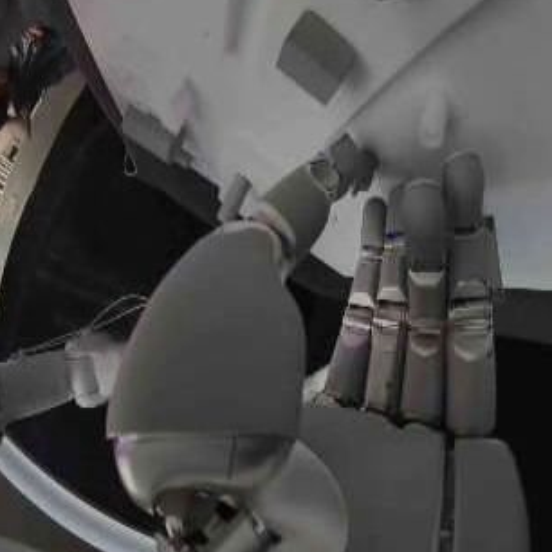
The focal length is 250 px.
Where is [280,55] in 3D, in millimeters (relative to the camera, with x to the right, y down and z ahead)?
(0, -58, 67)

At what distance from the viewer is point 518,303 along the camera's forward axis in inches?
5.65

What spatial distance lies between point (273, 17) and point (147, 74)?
0.418 feet

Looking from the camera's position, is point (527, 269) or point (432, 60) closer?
point (432, 60)

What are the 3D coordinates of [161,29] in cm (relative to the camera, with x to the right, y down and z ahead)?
(-7.0, -10.9, 10.4)

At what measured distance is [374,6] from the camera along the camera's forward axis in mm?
50

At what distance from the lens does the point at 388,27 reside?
0.174 feet

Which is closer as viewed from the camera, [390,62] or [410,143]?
[390,62]

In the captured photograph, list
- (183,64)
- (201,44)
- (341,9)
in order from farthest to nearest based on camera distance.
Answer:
1. (183,64)
2. (201,44)
3. (341,9)

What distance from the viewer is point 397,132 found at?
0.095 metres

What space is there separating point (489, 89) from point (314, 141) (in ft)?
0.295

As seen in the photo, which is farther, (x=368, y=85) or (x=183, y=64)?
(x=183, y=64)

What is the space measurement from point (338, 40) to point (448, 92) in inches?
1.72

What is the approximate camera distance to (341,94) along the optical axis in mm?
87

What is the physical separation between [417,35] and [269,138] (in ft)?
0.360

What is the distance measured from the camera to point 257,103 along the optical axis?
127 mm

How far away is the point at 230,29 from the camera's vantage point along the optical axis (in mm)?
88

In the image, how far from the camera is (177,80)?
0.460 feet

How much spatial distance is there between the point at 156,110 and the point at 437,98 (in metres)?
0.215

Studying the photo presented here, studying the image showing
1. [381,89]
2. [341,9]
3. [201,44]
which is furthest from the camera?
[201,44]

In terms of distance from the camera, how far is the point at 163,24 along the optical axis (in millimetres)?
99

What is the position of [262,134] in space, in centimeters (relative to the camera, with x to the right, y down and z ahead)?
(-1.0, -7.4, 14.9)

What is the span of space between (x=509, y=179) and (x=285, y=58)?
0.103 m
